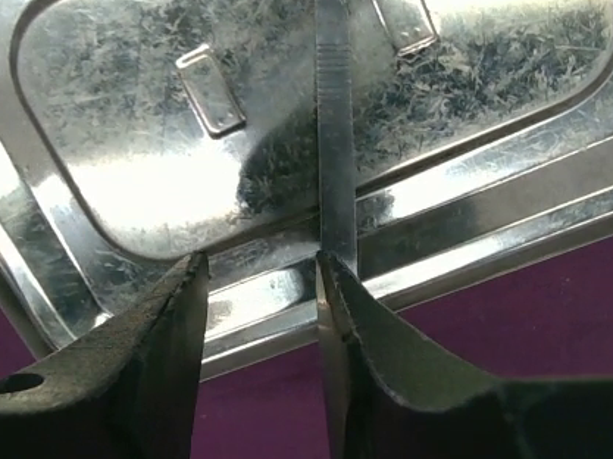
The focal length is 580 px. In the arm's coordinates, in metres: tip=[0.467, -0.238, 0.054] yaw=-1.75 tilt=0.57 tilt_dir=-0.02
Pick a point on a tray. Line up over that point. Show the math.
Tray: pixel (71, 24)
Where the gripper would land: (278, 213)
Gap right in the image ≈ -0.062 m
Gap up in the image ≈ 0.057 m
Image right, in the arm's axes = (cos(yaw), sin(yaw)) = (cos(-1.75), sin(-1.75)) = (-0.178, -0.984)
Image up, in the arm's axes = (-sin(yaw), cos(yaw)) = (0.984, -0.178)
Move = gap right × image right + gap up × image up = -0.062 × (-0.178, -0.984) + 0.057 × (0.984, -0.178) = (0.067, 0.051) m
Goal = tip + move = (0.467, -0.238) + (0.067, 0.051) = (0.534, -0.187) m
Length of the move = √(0.067² + 0.051²) = 0.084 m
Lined up before the move (within 0.02 m)? 0.084 ≥ 0.02, so no
